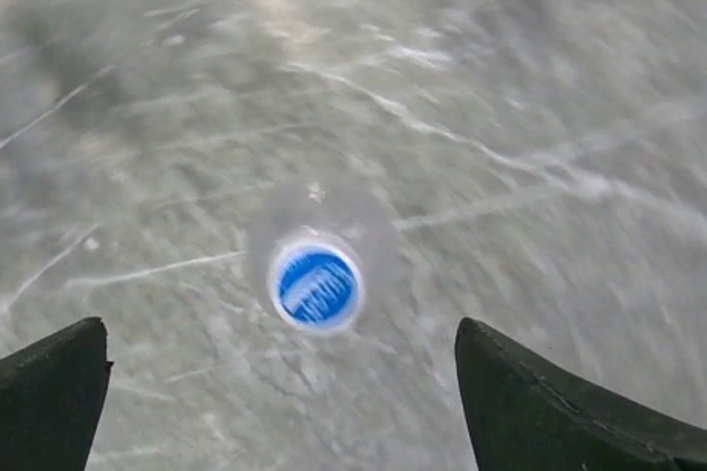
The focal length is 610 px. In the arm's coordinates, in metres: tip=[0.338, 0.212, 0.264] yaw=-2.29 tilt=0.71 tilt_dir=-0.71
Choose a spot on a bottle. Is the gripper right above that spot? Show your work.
Bottle: at (323, 258)
Going straight down, the gripper lands at: (301, 223)
Offset right in the image ≈ 0.014 m
Offset up in the image ≈ -0.024 m
Image right, in the arm's axes = (cos(yaw), sin(yaw)) = (cos(-2.29), sin(-2.29)) = (-0.659, -0.752)
Image up, in the arm's axes = (-sin(yaw), cos(yaw)) = (0.752, -0.659)
Move = offset right × image right + offset up × image up = 0.014 × (-0.659, -0.752) + (-0.024) × (0.752, -0.659) = (-0.027, 0.005) m
Target = tip + move = (0.338, 0.212) + (-0.027, 0.005) = (0.311, 0.217) m
Length of the move = √((-0.027)² + 0.005²) = 0.027 m
Lined up (within 0.02 m)? 0.027 ≥ 0.02, so no
